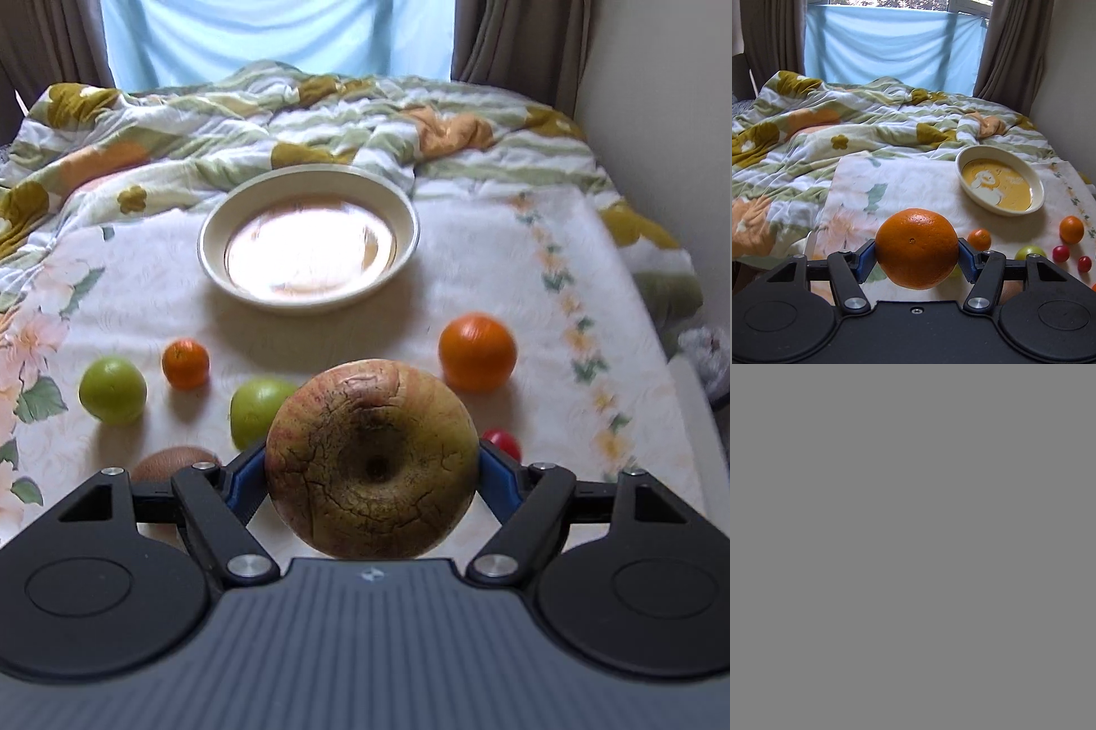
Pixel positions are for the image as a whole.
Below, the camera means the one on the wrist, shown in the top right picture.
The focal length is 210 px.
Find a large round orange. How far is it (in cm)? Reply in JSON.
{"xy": [917, 248], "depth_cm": 11.6}
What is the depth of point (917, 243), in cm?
11.7
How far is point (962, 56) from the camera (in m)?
1.274
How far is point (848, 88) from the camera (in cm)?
114.7
